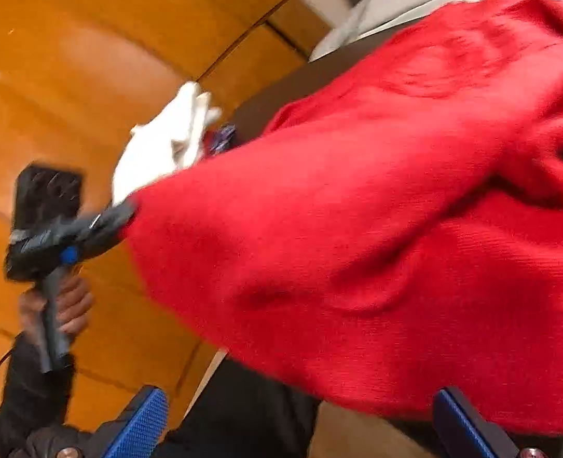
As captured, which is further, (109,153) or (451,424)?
(109,153)

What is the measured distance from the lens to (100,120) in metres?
0.951

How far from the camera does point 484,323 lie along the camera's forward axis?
0.129m

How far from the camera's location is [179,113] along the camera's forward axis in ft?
1.820

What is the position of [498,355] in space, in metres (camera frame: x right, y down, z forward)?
(0.104, 0.055, 0.118)

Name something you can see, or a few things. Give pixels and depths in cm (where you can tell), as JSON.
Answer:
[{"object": "white cloth", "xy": [165, 142], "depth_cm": 53.5}, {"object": "sweater", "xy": [403, 220]}]

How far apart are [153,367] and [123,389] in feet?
0.527

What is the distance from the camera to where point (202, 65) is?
1136 mm

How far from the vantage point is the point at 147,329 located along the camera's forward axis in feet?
3.649

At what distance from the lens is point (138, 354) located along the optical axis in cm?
109.3

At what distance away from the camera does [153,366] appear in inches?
44.16

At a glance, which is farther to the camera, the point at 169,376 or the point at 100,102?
the point at 169,376

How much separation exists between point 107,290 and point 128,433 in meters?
1.137

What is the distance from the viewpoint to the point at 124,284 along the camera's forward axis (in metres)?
1.069

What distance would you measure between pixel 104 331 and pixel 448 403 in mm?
1225

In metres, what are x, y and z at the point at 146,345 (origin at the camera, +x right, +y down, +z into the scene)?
(-0.534, 0.429, 1.110)

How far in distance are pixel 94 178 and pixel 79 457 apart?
1101 mm

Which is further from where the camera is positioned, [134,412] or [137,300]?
[137,300]
